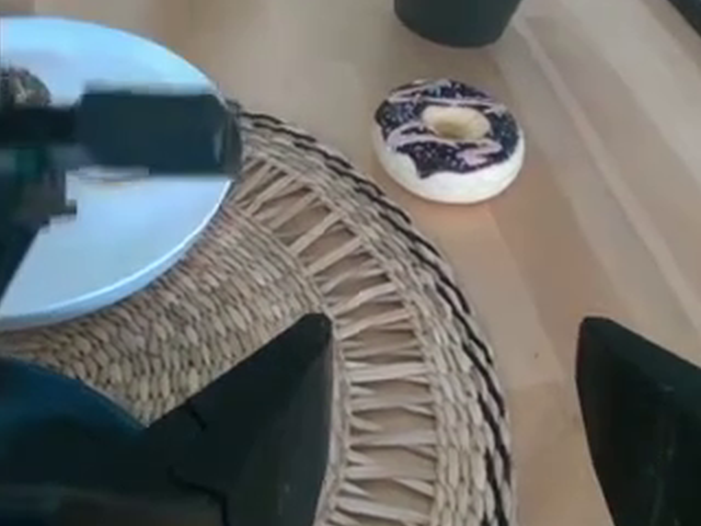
Question: Any idea how wide the chocolate-topped donut near x=450, y=145 is? Give it in mm. Digits only.
Answer: 79

Question: In this image, which is closer: the white plate near x=104, y=250 or the chocolate-topped donut near x=450, y=145?
Answer: white plate

